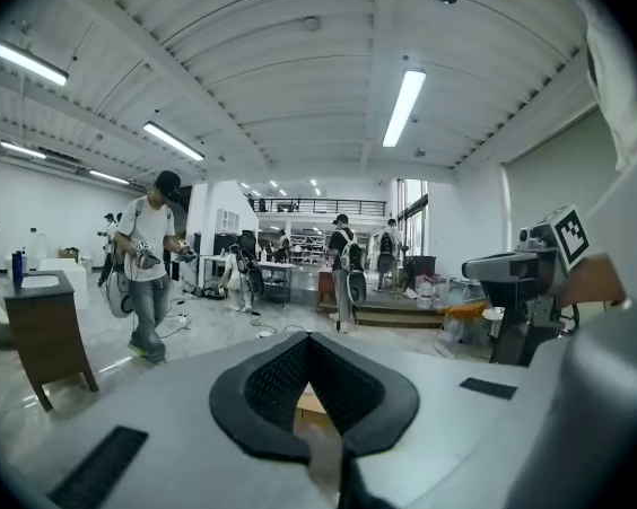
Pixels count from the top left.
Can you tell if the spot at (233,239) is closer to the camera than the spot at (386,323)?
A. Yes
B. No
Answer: B.
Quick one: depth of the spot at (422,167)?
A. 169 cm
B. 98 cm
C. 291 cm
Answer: C.
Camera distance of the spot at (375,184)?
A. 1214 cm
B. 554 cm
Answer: B.
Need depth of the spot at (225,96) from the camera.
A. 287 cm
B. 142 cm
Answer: B.
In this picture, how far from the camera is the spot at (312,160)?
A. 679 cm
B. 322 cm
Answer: B.
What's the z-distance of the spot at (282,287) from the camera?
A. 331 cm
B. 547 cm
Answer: A.
